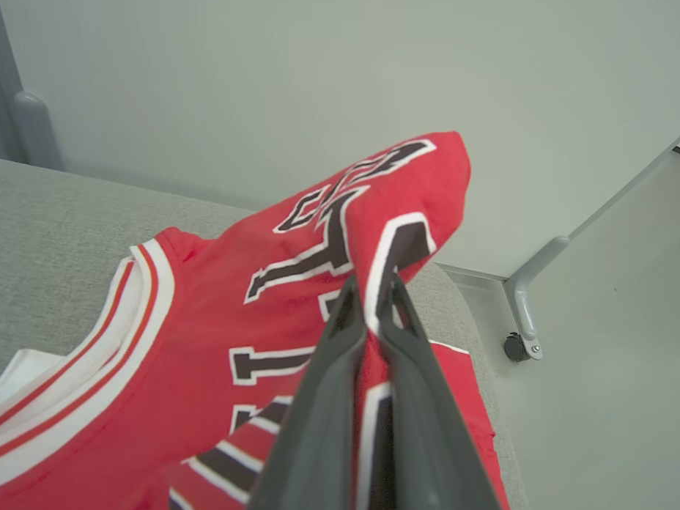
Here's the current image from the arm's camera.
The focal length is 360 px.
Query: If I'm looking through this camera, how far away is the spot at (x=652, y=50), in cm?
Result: 48 cm
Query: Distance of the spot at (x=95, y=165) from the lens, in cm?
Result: 60 cm
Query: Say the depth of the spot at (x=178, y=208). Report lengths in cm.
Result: 30 cm
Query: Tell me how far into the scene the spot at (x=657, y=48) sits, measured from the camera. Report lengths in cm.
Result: 47 cm
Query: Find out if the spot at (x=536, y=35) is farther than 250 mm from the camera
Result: Yes
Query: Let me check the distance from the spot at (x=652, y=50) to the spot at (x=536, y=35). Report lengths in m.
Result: 0.19 m
